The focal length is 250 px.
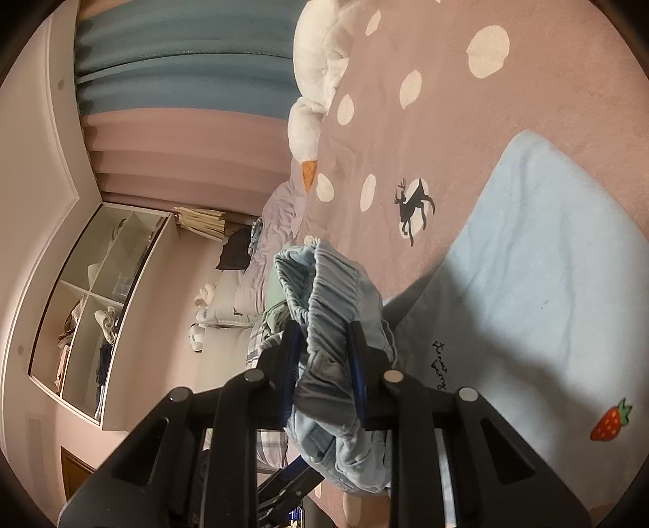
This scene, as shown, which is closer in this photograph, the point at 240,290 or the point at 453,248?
the point at 453,248

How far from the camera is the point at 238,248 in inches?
61.16

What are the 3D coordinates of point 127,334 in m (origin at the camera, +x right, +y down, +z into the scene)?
(-1.200, 0.422, 1.118)

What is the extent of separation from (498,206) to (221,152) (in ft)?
5.030

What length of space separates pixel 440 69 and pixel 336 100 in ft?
0.939

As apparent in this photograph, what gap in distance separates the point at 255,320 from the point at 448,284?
4.290 feet

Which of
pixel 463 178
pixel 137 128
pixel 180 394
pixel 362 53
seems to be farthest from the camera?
pixel 137 128

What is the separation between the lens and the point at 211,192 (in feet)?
5.037

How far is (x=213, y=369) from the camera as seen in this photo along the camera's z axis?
120.1 cm

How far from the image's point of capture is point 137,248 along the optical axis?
1429 millimetres

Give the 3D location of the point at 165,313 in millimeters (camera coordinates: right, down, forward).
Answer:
(-1083, 330, 1418)

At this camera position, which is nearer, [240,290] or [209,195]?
[240,290]

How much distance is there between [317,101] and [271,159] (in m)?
0.781

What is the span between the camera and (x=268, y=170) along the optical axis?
1.410 meters

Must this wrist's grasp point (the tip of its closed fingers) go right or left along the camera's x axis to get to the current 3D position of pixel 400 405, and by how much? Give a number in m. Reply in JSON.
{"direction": "right", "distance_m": 0.022}

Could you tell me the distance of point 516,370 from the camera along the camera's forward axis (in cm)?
8.5

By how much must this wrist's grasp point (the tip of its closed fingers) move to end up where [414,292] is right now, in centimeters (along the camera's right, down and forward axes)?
(7.1, -1.4, 6.2)

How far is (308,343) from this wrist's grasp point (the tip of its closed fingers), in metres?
0.021

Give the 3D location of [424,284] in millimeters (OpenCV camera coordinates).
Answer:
(77, 15, 182)

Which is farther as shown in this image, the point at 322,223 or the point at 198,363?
the point at 198,363

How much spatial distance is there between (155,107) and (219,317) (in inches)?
52.31

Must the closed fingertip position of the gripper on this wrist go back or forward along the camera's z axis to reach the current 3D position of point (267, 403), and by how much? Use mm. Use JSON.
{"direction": "back", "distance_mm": 59}

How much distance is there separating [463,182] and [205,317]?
1505 millimetres

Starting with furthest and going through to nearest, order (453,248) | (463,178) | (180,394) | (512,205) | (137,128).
(137,128) → (463,178) → (453,248) → (512,205) → (180,394)

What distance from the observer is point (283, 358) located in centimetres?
9.1

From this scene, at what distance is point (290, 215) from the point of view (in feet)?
3.857

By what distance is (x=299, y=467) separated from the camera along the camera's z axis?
0.207 metres
